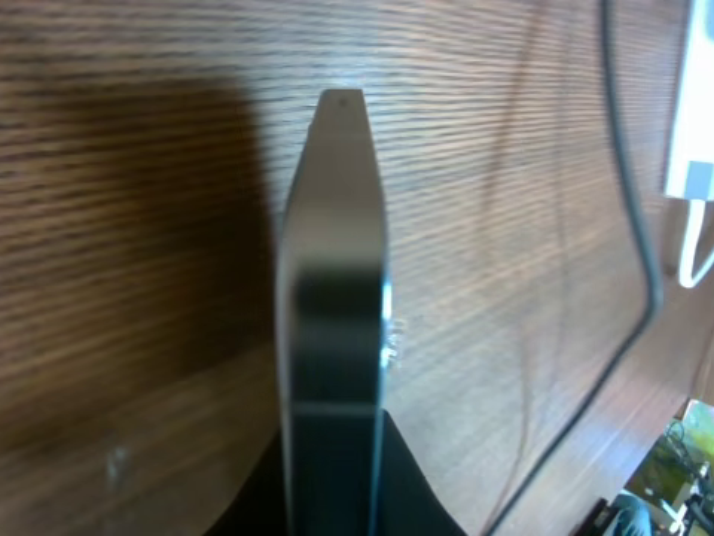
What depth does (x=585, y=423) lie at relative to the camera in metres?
0.365

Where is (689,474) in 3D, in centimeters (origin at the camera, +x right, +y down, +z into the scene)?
(141.0, 87.6, 210.4)

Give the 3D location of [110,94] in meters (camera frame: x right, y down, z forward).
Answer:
(-0.040, -0.028, 0.076)

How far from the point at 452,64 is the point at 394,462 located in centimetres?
10.7

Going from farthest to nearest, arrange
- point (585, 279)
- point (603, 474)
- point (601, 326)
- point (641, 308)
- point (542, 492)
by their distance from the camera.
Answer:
1. point (603, 474)
2. point (641, 308)
3. point (542, 492)
4. point (601, 326)
5. point (585, 279)

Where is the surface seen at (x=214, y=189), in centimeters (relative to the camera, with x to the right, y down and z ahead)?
(-2.8, -1.5, 9.3)

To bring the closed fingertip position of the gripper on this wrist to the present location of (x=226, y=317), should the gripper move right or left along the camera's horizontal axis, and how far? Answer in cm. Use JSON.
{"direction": "left", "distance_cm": 2.2}

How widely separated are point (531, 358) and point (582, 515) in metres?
0.346

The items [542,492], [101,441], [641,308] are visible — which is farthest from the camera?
[641,308]

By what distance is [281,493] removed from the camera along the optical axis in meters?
0.062

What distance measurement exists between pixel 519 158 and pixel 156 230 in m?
0.133

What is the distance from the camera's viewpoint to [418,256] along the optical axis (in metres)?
0.148

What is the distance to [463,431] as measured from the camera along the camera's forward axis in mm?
212

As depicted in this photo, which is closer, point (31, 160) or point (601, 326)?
point (31, 160)

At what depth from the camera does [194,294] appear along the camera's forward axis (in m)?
0.097

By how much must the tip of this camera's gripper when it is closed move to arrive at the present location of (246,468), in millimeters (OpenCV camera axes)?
(-23, 18, 28)

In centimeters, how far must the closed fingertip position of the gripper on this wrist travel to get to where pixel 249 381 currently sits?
2.9

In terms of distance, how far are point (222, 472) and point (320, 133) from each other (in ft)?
0.291

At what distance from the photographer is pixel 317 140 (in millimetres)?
68

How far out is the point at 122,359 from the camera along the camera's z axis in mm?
90

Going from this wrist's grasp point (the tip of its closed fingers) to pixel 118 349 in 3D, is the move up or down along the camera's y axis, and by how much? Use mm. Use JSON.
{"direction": "up", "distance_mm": 19}

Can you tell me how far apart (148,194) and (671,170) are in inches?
12.53

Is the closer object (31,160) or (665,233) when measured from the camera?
(31,160)

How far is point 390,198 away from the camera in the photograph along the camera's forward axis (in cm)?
13.1

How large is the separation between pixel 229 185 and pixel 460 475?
188 mm

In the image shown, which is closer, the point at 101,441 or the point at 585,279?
the point at 101,441

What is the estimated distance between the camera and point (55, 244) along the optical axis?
0.076 metres
